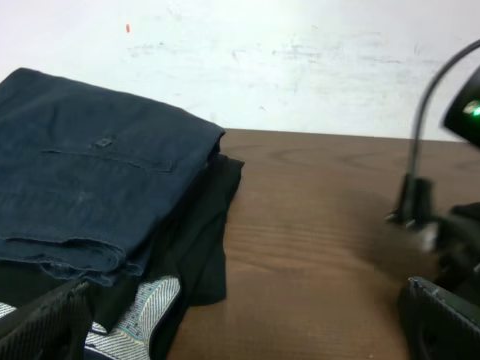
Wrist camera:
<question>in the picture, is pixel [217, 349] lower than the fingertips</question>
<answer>yes</answer>
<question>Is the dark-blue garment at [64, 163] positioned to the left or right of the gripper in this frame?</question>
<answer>left</answer>
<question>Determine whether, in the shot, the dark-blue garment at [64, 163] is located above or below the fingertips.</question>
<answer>above</answer>
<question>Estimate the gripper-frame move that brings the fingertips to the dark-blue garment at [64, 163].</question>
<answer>left by 0.153 m, then down by 0.033 m, then forward by 0.177 m</answer>
